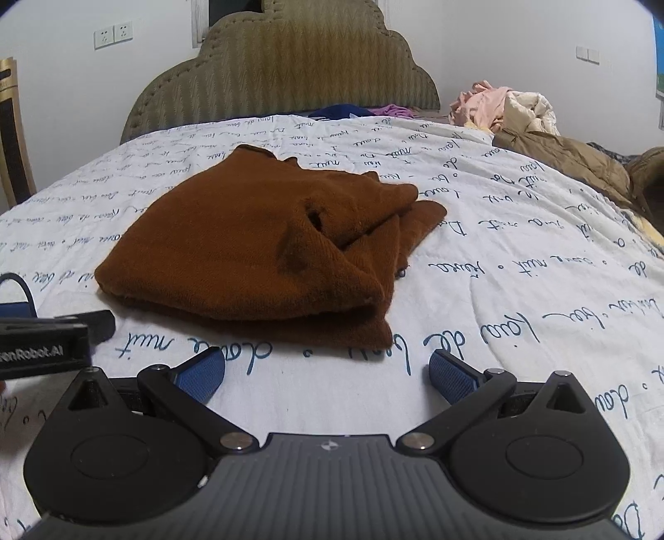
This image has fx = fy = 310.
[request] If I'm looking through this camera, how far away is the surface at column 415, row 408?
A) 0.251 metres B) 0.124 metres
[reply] B) 0.124 metres
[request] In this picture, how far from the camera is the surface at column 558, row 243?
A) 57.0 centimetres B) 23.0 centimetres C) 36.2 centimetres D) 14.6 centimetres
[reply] B) 23.0 centimetres
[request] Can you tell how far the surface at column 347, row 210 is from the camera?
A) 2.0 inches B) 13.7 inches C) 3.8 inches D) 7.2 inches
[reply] D) 7.2 inches
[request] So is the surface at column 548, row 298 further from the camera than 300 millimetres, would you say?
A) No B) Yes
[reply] A) No
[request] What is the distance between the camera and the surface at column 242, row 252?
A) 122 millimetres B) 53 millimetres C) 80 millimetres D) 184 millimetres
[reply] D) 184 millimetres
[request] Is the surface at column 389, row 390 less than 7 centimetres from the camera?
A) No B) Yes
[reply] A) No
